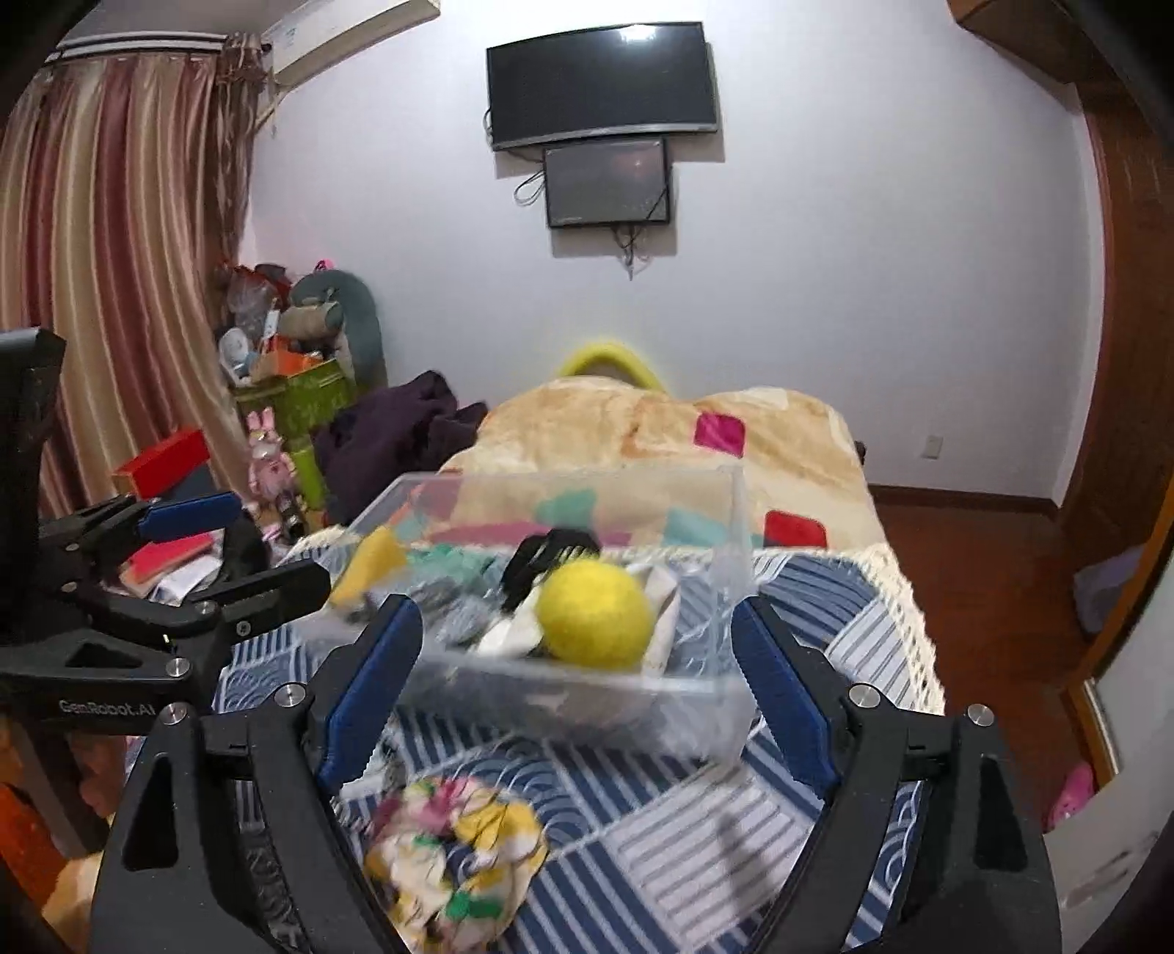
- Does the yellow felt ball near (x=593, y=614) measure under 3 centimetres across?
A) No
B) Yes
- A
- Considering the location of the blue patterned cover near (x=666, y=853), what displacement along the camera's left/right, up/down and forward/back would the yellow felt ball near (x=593, y=614) need to reach it?
A) 3 centimetres left, 11 centimetres up and 1 centimetre back
B) 3 centimetres right, 11 centimetres down and 1 centimetre back
C) 3 centimetres left, 11 centimetres down and 1 centimetre back
D) 3 centimetres right, 11 centimetres up and 1 centimetre back
- B
